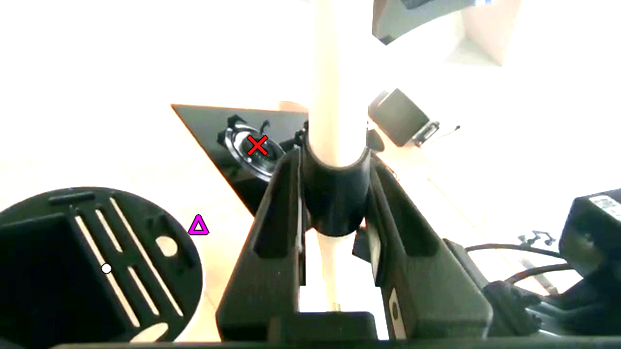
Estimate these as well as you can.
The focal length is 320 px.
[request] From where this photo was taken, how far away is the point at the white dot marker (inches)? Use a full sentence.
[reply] The z-distance from the camera to the point at the white dot marker is 8.2 inches.
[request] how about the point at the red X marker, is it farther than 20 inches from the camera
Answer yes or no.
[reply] yes
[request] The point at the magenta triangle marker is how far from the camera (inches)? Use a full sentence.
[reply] From the lens, the point at the magenta triangle marker is about 21.7 inches away.
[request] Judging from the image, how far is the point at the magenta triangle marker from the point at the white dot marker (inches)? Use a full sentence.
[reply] Measured in 3D, the distance from the point at the magenta triangle marker to the point at the white dot marker is 13.7 inches.
